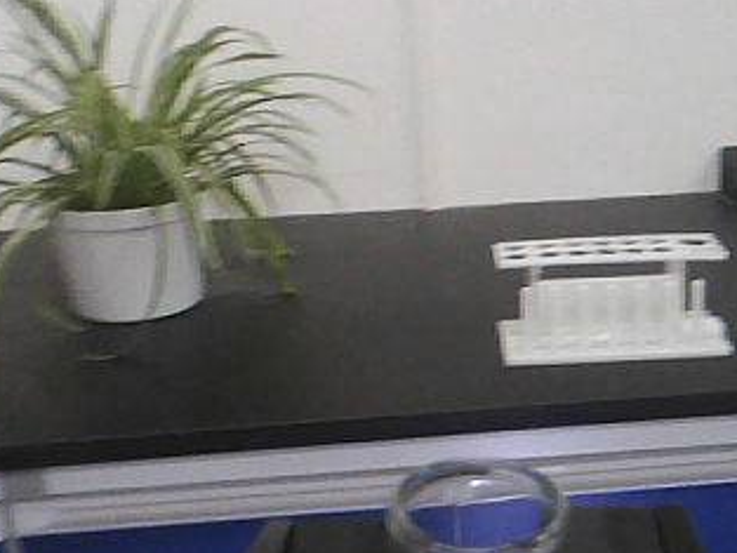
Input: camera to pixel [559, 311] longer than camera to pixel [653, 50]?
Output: No.
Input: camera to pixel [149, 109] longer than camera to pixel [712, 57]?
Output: No.
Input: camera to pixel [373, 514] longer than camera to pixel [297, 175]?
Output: No.
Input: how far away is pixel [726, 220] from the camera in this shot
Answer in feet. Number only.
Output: 5.0
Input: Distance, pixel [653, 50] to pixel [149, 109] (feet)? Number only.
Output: 2.4
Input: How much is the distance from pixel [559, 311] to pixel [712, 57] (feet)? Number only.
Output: 2.3
